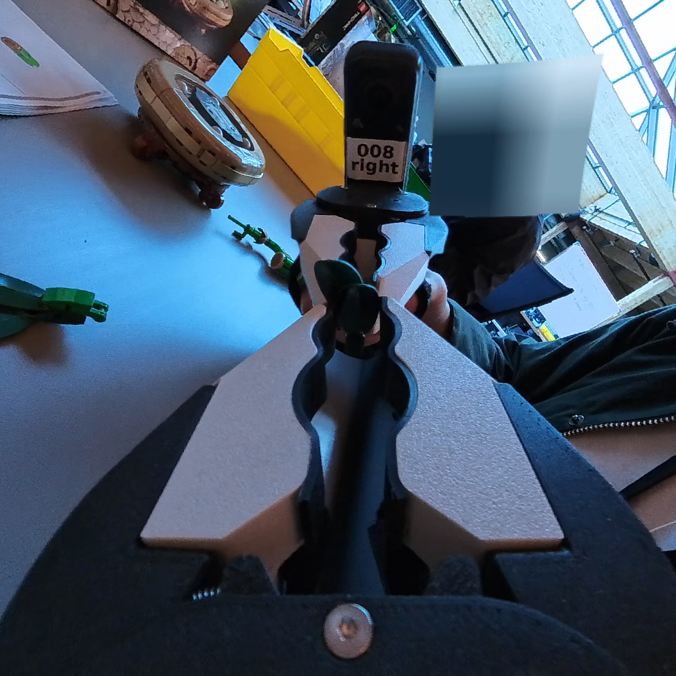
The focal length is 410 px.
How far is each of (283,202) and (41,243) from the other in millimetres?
326

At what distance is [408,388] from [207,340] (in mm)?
174

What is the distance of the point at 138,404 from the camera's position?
0.605 feet

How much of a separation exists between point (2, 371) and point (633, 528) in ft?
0.613

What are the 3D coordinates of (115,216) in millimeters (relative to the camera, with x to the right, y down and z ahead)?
(-127, -70, 247)

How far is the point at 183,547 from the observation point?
65mm

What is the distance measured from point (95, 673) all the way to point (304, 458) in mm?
39

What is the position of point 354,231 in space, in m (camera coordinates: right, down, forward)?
(0.010, -0.059, 0.231)

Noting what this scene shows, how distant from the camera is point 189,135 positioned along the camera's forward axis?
0.286 meters

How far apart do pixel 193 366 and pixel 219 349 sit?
0.027 m

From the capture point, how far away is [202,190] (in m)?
0.333

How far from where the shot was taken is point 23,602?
0.059m

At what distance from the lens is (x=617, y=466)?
0.955 feet

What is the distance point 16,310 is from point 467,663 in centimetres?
18.6

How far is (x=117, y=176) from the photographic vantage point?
0.893ft

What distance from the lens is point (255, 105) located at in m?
0.573

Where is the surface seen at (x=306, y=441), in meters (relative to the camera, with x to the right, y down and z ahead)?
(-0.006, 0.020, 0.081)

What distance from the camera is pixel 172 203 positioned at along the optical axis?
11.98 inches
